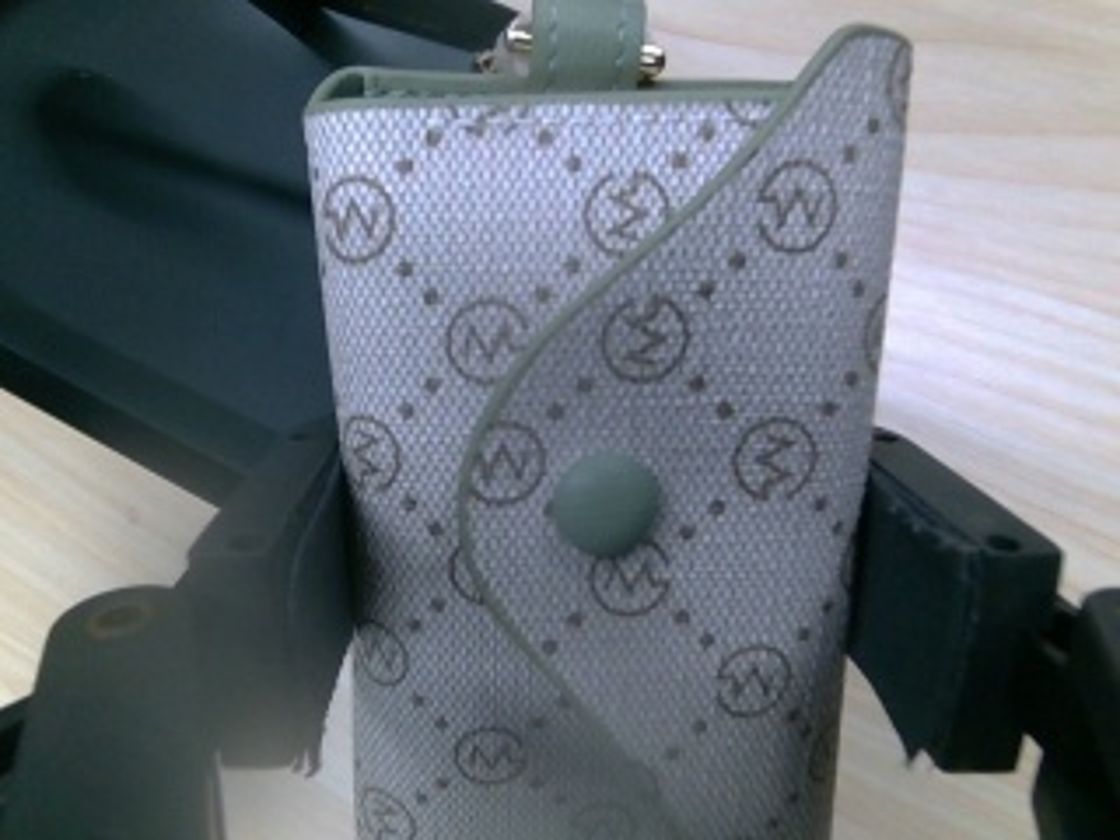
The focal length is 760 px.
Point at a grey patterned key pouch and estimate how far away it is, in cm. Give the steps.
Location: (607, 239)
Endpoints: (341, 420), (869, 420)
Apparent size = 869 - 341 = 528 px
Actual size ≈ 5.4 cm
Depth = focal length × actual size / apparent size = 760 × 5.4 / 528 = 7.8 cm
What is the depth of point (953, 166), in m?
0.188
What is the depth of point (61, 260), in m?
0.265
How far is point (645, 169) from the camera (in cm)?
6.9
